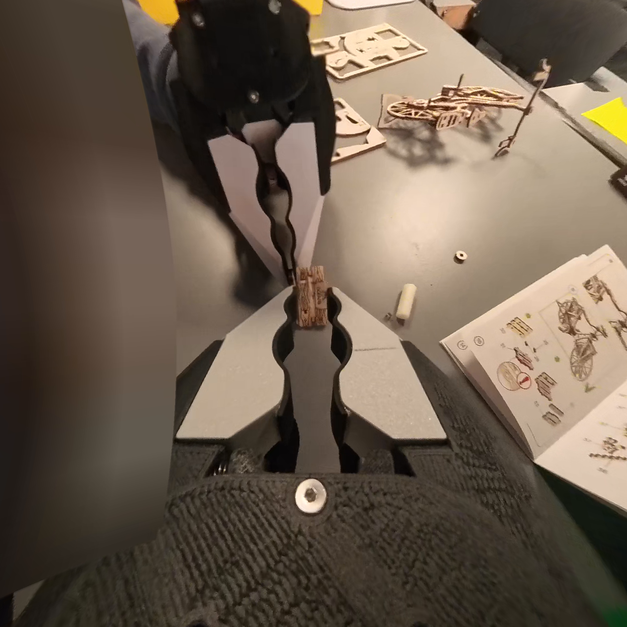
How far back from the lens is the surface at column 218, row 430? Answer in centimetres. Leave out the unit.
6.6

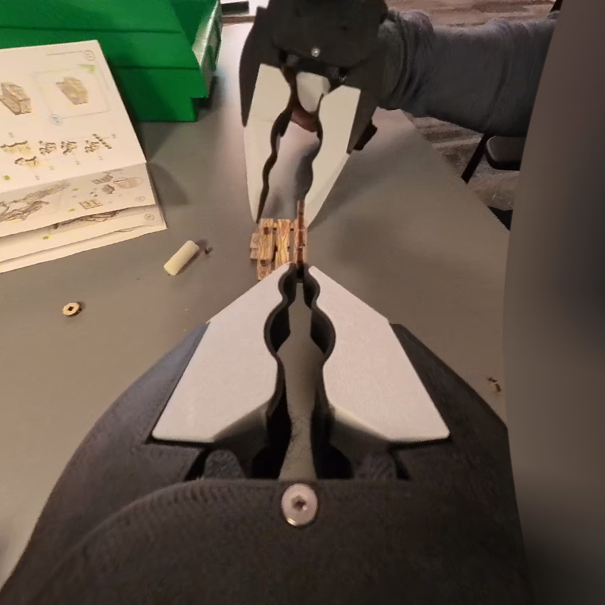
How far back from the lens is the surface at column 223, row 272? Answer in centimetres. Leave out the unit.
21.4

